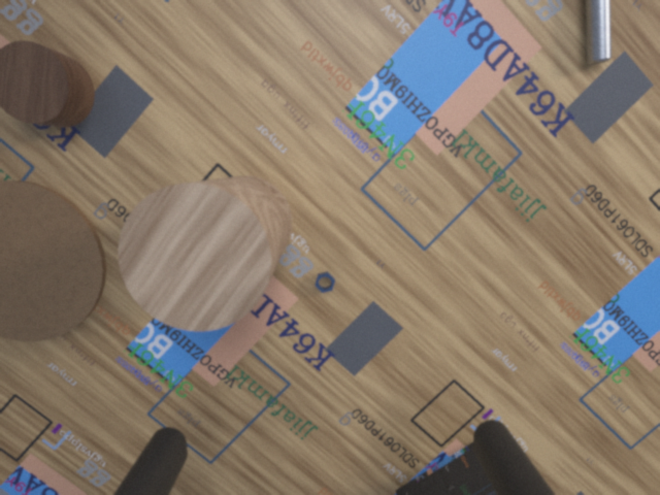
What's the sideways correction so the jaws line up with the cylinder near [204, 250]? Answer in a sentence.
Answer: The left/right gap between the gripper fingers and the cylinder near [204, 250] measures 3.9 centimeters to the left.
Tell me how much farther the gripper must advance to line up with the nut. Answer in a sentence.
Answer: Along the gripper's pointing direction, the nut lies ahead of the fingertips by 8.9 centimeters.
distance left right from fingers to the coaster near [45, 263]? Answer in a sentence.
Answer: Centering the tool tip on the coaster calls for a sideways translation of 14.7 centimeters to the left.
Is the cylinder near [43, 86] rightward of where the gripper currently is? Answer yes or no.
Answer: no
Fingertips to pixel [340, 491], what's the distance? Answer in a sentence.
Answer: Pixel [340, 491] sits 13.6 centimeters from the gripper's fingertips.
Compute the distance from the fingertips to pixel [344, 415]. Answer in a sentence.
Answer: The gap between the jaw tips and pixel [344, 415] is about 10.5 centimeters.
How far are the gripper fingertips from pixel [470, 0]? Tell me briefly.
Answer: Straight-line range from the fingertips to pixel [470, 0]: 20.4 centimeters.
